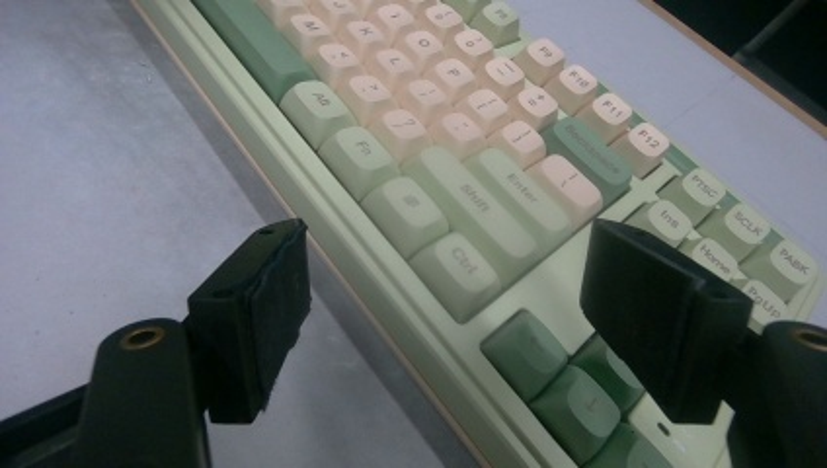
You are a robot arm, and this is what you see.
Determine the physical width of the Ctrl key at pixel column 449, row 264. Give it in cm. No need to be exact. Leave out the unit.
2
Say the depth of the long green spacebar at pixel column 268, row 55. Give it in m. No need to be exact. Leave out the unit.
0.14
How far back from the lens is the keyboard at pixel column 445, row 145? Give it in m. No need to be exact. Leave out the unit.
0.15
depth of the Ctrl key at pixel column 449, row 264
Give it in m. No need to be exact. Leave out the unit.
0.12
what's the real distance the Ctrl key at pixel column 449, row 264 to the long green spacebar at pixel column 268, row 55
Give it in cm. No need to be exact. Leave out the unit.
9
